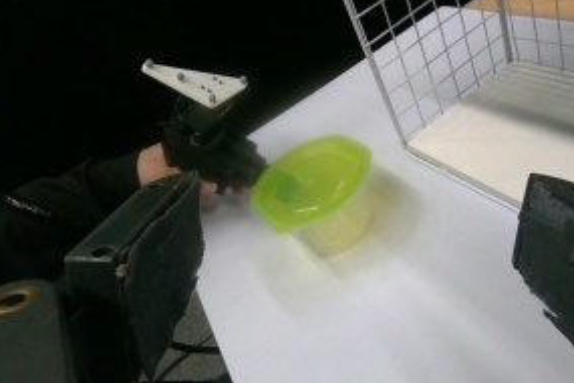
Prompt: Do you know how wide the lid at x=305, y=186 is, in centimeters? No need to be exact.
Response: Close to 11 cm.

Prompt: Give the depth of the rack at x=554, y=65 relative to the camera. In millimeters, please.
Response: About 434 mm.

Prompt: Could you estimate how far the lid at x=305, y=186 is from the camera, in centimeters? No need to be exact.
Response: Around 40 cm.

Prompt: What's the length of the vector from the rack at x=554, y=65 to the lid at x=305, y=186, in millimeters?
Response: They're about 278 mm apart.

